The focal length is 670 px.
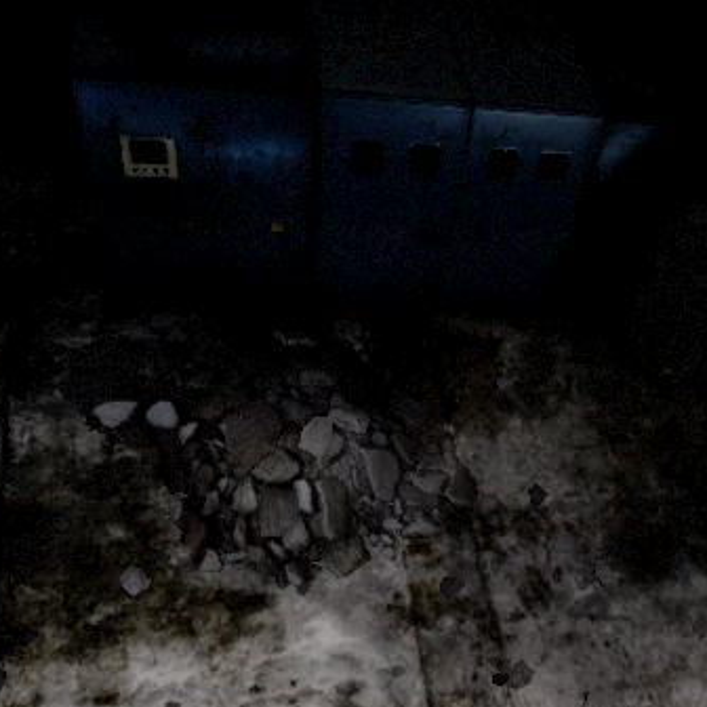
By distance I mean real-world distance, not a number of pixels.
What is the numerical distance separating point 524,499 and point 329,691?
213 cm

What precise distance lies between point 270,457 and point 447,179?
2426mm

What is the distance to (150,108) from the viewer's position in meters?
4.78

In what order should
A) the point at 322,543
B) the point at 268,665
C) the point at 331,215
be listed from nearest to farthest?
the point at 268,665 < the point at 322,543 < the point at 331,215

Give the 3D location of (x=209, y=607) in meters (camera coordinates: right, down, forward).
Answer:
(-0.97, 1.74, 4.53)

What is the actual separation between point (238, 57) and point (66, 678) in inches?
164

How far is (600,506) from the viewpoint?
17.4 feet

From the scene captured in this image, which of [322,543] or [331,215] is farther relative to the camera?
[331,215]

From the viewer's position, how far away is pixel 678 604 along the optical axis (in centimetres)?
487

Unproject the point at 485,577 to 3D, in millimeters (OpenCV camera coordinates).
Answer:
(994, 1707, 4841)

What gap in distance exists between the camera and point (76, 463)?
16.5 ft

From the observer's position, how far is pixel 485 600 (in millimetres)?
4737

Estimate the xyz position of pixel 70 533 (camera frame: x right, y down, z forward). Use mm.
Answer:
(-1908, 1256, 4737)

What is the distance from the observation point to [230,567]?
4.71 m

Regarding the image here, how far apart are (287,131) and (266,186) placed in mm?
402

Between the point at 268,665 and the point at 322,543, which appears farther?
the point at 322,543

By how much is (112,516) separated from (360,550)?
68.7 inches

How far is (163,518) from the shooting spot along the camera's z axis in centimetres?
486

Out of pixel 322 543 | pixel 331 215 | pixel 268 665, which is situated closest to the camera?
pixel 268 665

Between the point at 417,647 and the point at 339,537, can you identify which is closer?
the point at 417,647

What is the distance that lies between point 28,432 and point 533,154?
4.22m

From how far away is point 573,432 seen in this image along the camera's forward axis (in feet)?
18.7

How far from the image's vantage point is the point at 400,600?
4.68m
